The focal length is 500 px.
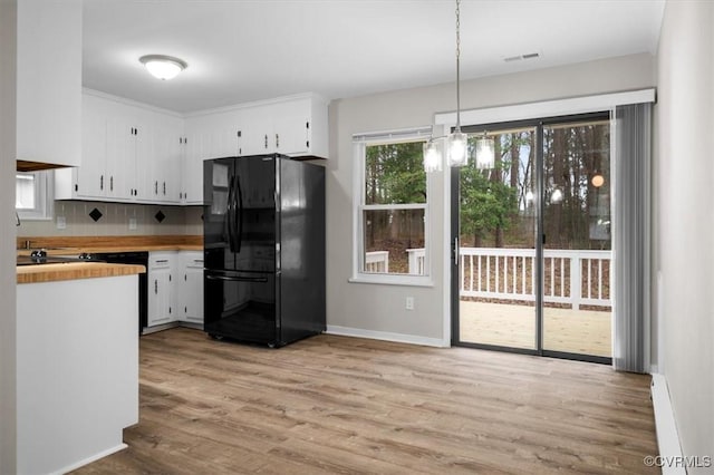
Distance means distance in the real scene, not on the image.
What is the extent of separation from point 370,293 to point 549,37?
9.08 feet

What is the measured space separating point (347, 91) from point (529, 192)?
78.4 inches

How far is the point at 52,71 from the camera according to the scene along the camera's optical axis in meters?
2.50

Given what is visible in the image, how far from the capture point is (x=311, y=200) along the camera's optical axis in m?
5.01

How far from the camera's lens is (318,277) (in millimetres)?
5125

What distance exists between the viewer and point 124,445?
2.49 meters

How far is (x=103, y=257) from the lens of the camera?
471 centimetres

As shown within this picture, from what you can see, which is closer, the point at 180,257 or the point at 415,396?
the point at 415,396

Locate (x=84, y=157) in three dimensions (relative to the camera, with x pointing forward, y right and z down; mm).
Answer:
(4852, -2662, -778)

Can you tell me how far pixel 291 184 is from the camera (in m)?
4.69

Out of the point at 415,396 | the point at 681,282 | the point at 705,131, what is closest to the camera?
the point at 705,131

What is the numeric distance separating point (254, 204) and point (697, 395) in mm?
3630

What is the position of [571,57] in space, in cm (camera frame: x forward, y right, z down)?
(392, 169, -142)

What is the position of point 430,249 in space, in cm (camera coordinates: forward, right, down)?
(472, 69, 11)

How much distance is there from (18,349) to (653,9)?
386cm

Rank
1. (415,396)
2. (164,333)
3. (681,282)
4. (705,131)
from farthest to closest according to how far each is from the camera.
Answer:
1. (164,333)
2. (415,396)
3. (681,282)
4. (705,131)

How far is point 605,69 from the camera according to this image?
3.94m

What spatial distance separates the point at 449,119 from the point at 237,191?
6.80ft

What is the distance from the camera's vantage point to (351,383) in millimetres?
3529

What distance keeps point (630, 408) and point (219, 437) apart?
95.4 inches

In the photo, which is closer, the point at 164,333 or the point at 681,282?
the point at 681,282

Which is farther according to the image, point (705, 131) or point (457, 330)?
point (457, 330)

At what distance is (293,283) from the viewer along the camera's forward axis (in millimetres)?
4734
